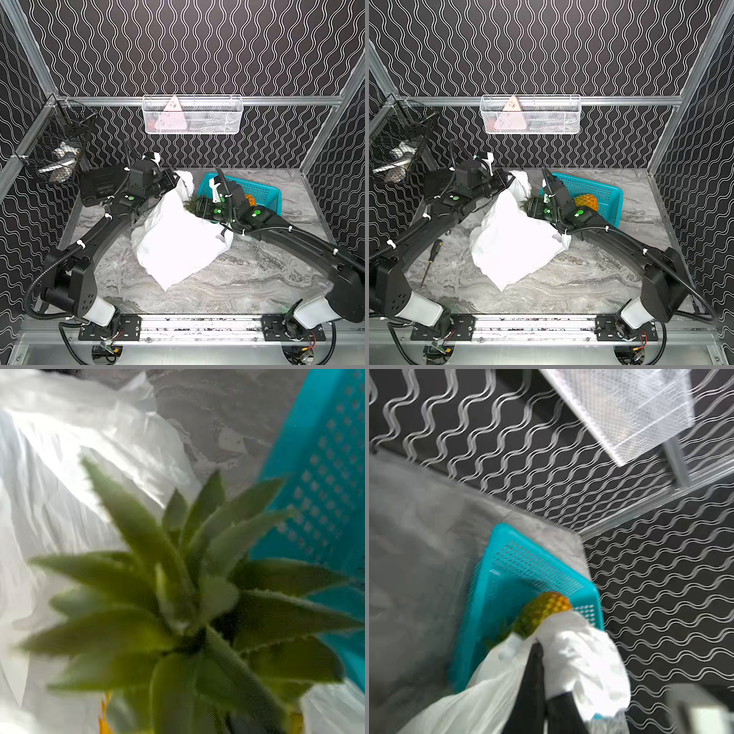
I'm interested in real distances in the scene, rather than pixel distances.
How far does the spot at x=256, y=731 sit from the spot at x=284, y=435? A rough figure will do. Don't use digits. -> one hundred seventy-three millimetres
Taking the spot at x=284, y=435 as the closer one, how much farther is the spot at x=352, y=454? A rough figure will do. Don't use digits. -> thirty-five millimetres
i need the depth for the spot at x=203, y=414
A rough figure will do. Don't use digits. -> three hundred sixty-six millimetres
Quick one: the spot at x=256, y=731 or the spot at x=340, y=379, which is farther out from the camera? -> the spot at x=340, y=379
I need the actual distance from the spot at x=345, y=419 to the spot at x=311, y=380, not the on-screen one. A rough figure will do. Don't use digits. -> thirty-three millimetres
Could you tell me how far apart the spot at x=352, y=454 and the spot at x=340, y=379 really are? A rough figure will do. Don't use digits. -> fifty-seven millimetres
